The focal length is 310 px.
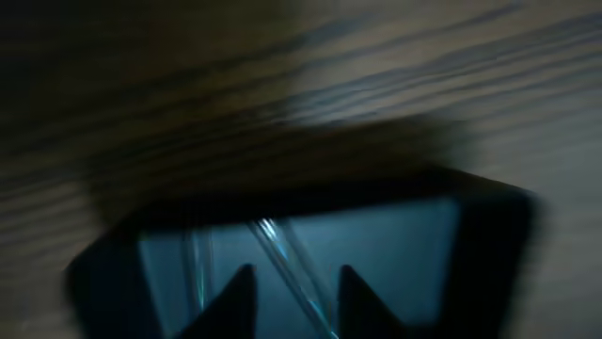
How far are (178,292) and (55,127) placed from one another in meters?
0.092

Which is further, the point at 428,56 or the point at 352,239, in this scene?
the point at 352,239

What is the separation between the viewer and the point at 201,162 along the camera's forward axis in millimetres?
135

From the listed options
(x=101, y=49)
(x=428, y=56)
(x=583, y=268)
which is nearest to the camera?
(x=101, y=49)

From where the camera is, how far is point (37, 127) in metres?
0.118

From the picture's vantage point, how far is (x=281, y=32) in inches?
4.78

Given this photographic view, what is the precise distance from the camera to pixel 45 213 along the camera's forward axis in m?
0.131

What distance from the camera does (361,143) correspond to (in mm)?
146

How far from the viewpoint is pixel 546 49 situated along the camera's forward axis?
14.7cm

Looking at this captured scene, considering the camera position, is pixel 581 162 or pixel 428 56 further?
pixel 581 162

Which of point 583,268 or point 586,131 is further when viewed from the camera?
point 583,268

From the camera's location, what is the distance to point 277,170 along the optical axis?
14.3 centimetres

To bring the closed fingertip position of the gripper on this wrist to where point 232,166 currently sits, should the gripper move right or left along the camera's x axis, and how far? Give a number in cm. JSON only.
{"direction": "left", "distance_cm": 2.8}

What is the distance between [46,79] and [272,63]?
0.085m

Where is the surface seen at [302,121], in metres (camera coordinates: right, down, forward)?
(0.003, -0.022, 0.136)

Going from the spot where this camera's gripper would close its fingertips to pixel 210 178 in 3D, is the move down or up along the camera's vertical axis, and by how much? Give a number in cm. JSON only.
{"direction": "up", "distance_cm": 3.2}

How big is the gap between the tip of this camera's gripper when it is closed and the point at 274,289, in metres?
0.073

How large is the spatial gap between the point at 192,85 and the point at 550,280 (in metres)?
0.267

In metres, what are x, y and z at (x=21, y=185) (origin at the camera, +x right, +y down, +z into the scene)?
(-0.114, 0.006, 0.125)

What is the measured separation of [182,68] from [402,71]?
0.094 metres

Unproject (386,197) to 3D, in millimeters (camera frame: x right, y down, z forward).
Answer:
(44, 13, 147)

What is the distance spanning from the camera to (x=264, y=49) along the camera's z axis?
12.2cm

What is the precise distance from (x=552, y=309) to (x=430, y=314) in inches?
4.59

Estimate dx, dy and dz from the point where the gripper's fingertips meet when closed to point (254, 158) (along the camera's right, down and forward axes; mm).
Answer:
(-19, -41, 42)

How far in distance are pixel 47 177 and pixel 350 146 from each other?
0.432 ft

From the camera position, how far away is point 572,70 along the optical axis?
0.507 ft

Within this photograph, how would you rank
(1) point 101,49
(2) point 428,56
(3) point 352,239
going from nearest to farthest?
1. (1) point 101,49
2. (2) point 428,56
3. (3) point 352,239
